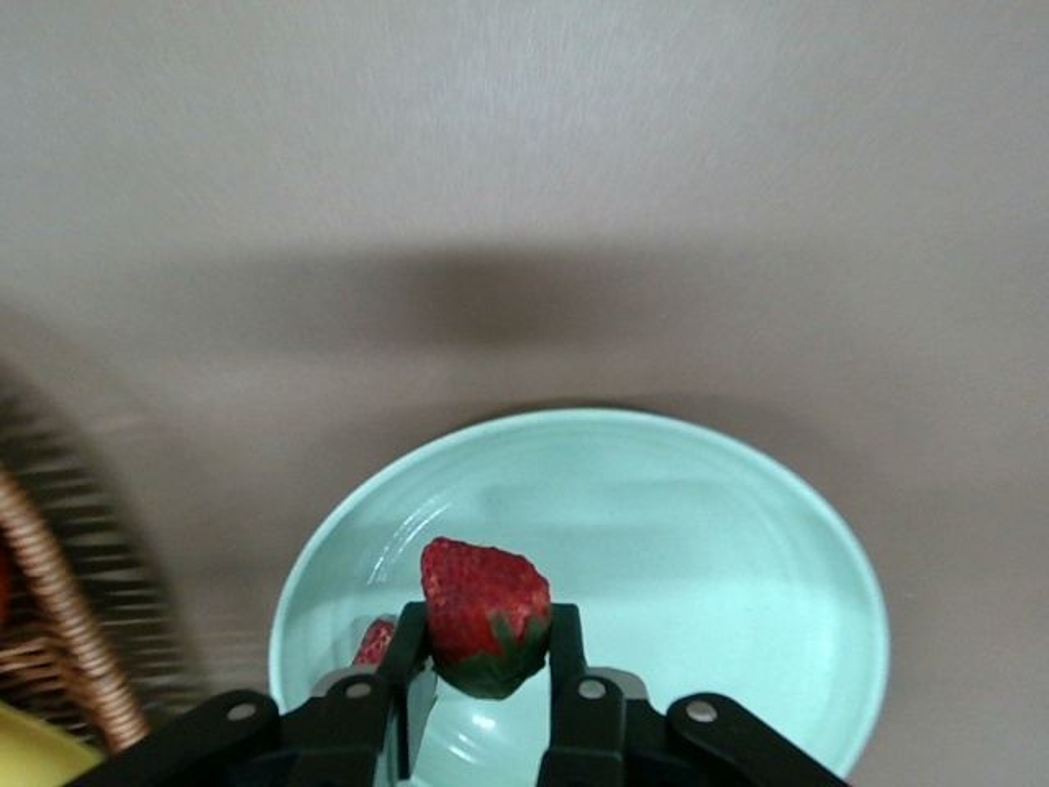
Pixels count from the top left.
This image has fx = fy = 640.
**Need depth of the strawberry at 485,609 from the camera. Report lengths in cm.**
about 13.9 cm

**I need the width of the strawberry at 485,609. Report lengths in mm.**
about 28 mm

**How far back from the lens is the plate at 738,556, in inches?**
about 8.4 in

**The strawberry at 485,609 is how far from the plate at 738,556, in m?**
about 0.109 m

